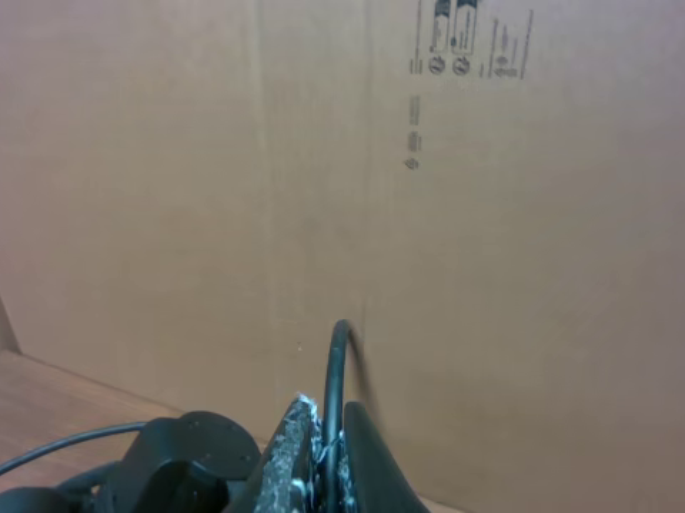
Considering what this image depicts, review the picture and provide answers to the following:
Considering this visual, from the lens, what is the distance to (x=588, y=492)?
59.1 centimetres

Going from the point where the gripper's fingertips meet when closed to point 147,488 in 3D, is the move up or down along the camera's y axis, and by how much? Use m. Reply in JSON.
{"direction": "down", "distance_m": 0.086}

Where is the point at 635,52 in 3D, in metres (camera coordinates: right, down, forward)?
(0.244, -0.170, 0.382)

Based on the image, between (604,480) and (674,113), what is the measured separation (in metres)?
0.443

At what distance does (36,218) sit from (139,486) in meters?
0.733

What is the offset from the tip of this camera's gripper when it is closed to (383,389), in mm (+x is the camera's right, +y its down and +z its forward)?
(58, 154, 559)

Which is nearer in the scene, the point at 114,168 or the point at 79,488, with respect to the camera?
the point at 79,488

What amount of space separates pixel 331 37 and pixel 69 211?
1.797 ft

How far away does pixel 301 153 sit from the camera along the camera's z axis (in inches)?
21.54

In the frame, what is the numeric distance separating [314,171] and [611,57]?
31.4 centimetres

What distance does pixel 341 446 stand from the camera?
2.86 inches

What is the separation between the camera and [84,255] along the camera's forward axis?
79.2 cm

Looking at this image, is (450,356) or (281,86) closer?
(281,86)

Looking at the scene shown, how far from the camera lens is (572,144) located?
432 millimetres

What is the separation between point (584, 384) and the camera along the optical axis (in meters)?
0.531

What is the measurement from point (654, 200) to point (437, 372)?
1.041 ft

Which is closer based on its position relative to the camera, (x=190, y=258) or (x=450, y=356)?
(x=450, y=356)

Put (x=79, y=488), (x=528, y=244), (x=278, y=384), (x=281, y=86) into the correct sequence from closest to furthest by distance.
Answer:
(x=79, y=488), (x=528, y=244), (x=281, y=86), (x=278, y=384)

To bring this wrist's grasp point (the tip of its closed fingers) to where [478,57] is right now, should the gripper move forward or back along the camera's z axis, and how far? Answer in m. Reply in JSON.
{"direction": "forward", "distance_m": 0.335}

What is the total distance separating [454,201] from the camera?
1.639ft

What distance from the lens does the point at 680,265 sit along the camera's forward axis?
0.439 meters

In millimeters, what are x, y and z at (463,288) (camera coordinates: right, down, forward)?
(140, 37, 539)

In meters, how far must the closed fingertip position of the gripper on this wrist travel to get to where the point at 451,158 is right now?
0.425

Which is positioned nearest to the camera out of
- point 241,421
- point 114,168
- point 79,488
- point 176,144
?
point 79,488

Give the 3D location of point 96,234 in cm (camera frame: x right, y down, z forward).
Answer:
(-40.6, -3.7, 75.6)

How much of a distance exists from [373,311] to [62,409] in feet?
2.256

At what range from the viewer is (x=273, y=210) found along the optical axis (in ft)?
1.960
